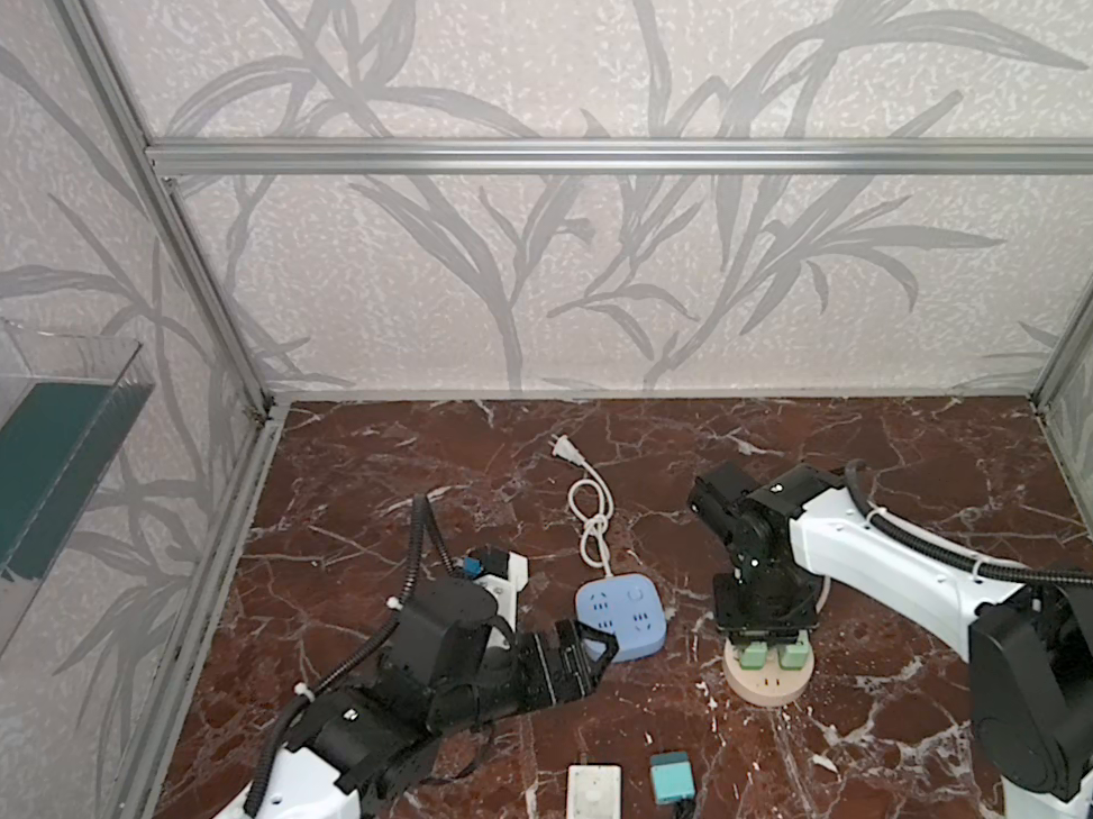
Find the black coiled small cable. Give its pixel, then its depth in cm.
(685, 812), 84.1 cm
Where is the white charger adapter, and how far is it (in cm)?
(594, 794), 84.0 cm
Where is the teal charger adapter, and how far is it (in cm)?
(671, 772), 86.9 cm
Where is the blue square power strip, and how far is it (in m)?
(631, 608), 0.978 m
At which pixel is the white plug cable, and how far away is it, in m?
(590, 501), 1.113 m
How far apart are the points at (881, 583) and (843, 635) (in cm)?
41.0
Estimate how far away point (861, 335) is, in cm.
121.2
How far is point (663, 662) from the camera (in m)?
0.97
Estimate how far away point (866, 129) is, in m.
0.97
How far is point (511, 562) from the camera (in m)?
0.74
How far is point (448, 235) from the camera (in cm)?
107.4
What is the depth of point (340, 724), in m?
0.56
